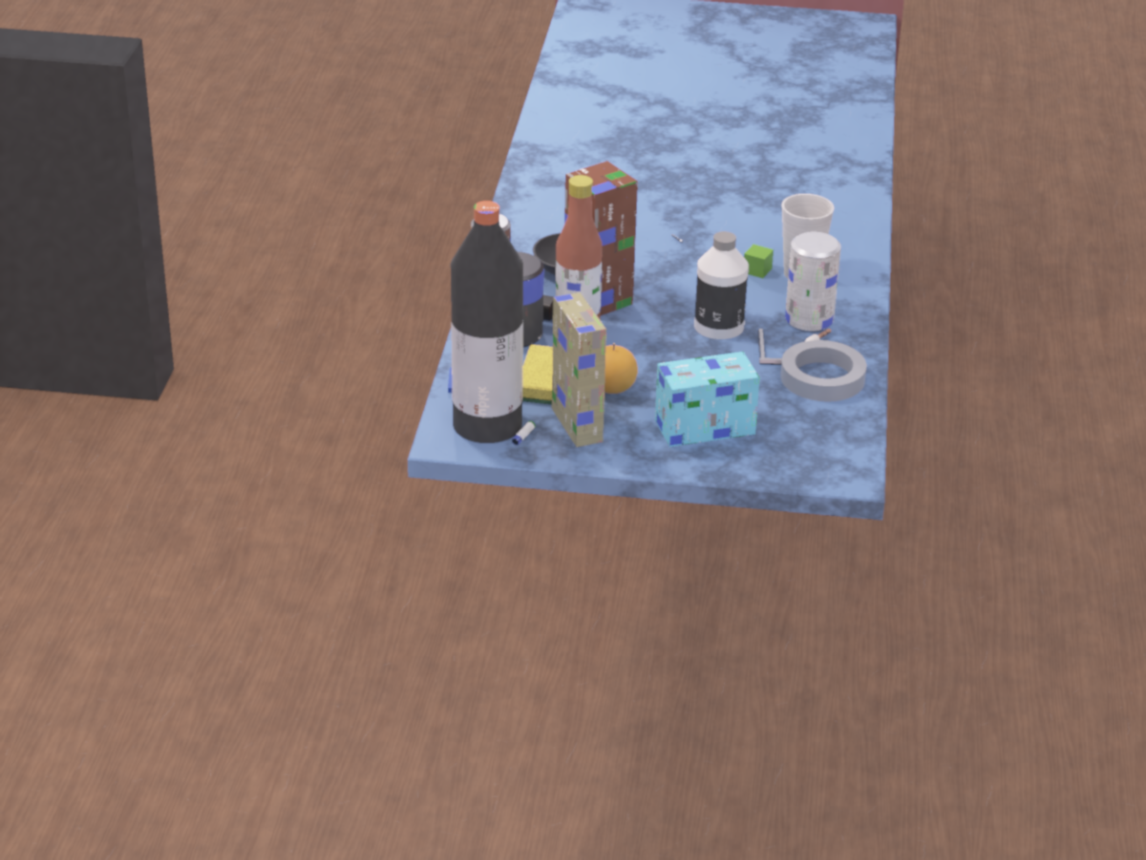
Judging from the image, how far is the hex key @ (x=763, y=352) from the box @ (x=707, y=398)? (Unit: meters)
0.23 meters
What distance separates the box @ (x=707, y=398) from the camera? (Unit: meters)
2.79 meters
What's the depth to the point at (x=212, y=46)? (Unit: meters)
5.80 meters
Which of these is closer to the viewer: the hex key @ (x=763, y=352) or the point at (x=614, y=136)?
The hex key @ (x=763, y=352)
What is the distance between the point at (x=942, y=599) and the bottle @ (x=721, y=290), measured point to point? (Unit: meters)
1.20 meters
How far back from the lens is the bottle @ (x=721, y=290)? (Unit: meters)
2.98 meters
